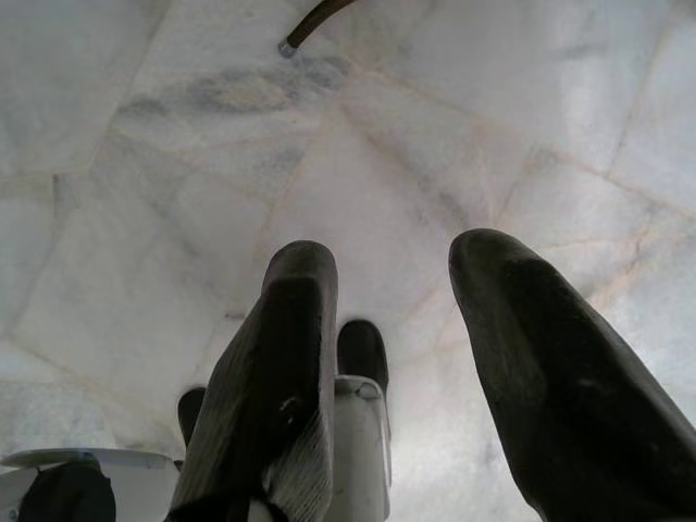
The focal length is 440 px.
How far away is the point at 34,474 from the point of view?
29.8 centimetres

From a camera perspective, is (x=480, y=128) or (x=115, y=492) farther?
(x=480, y=128)

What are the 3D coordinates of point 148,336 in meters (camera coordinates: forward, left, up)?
(0.677, 0.311, -0.120)

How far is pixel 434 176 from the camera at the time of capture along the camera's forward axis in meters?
0.65

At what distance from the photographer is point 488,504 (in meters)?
0.62

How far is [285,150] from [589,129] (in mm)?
452

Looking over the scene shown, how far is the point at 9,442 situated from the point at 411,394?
638mm

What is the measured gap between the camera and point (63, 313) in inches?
27.34

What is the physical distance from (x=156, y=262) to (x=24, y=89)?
1.287 ft

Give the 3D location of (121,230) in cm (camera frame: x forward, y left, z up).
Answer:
(69.3, 36.2, 4.6)

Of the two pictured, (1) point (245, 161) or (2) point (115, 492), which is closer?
(2) point (115, 492)

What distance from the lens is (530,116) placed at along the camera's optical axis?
0.64 metres

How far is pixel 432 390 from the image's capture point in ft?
2.08

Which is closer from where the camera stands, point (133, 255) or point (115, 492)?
point (115, 492)

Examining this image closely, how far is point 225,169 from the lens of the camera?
0.68 m

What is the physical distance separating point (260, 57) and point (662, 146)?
2.016 feet

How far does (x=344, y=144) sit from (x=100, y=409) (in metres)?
0.56

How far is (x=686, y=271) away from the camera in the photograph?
616mm

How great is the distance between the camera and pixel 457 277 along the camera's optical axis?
0.308ft

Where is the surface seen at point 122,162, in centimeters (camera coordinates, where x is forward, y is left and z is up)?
(70.1, 36.5, 15.6)

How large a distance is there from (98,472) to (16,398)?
1.703 feet
